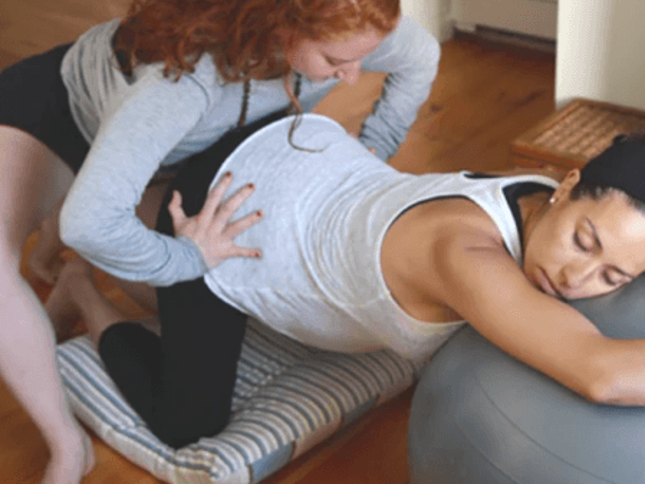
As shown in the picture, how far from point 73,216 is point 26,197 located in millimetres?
235

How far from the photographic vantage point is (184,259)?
1546mm

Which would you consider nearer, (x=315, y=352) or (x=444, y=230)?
(x=444, y=230)

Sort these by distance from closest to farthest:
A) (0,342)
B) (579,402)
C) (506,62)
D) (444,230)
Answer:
(579,402)
(444,230)
(0,342)
(506,62)

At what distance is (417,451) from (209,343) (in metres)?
0.47

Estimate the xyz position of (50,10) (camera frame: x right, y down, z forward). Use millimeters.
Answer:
(-905, -774, 3567)

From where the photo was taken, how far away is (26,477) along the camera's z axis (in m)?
1.71

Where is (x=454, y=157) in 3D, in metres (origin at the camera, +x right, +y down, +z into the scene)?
(0.32, -0.20, 2.48)

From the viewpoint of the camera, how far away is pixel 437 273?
1.32 meters

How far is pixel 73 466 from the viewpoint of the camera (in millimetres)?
1639

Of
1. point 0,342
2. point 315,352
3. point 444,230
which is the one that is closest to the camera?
point 444,230

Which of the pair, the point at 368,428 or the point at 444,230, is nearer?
the point at 444,230

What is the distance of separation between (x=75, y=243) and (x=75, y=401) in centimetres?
43

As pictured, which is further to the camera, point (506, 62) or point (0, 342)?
point (506, 62)

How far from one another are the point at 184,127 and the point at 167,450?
52 cm

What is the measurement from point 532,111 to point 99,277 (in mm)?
1180

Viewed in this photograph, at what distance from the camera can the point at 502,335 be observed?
3.94ft

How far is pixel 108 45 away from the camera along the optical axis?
1698 millimetres

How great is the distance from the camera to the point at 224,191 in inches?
63.4

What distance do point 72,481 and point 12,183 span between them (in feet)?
1.53

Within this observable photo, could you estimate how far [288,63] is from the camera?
1.57m

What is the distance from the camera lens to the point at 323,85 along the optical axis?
1735 mm

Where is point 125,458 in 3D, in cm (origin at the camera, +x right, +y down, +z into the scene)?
(-32, 36, 174)
